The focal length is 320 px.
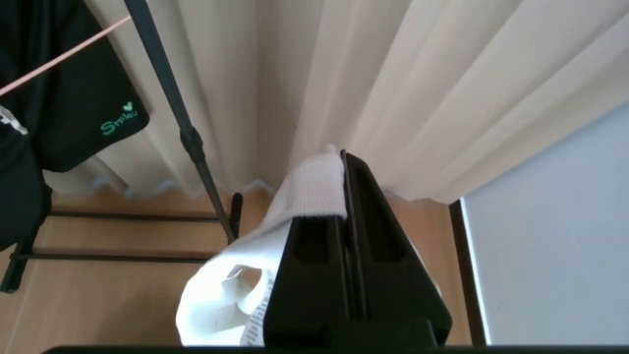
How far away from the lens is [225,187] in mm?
1308

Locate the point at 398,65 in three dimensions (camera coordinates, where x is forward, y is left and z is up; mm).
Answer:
(646, -170, 236)

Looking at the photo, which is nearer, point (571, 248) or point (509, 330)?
point (571, 248)

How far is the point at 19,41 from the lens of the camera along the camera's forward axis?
19.75 inches

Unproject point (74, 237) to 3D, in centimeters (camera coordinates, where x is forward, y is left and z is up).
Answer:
(120.7, 93.0, -21.5)

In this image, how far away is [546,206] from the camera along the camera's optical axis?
975 mm

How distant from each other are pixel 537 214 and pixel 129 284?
56.30 inches

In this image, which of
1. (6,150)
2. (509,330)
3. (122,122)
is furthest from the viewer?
(509,330)

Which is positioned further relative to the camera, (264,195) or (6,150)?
(264,195)

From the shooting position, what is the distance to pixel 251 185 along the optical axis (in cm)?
136.4

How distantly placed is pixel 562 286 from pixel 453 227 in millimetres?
531

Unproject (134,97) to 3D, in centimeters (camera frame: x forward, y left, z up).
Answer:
(70.3, 40.5, 18.7)

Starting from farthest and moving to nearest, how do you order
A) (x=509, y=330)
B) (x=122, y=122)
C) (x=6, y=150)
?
(x=509, y=330) → (x=122, y=122) → (x=6, y=150)

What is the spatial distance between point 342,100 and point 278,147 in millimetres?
317

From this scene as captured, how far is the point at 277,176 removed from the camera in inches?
48.43

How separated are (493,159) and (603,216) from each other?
0.350 m

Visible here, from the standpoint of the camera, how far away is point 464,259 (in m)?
1.347

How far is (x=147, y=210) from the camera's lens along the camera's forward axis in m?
1.278

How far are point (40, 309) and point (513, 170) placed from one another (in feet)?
5.618

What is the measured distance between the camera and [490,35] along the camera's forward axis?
1.889 ft

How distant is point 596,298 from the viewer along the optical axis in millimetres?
825

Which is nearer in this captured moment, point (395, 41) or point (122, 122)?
point (395, 41)

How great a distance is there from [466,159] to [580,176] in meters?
0.310
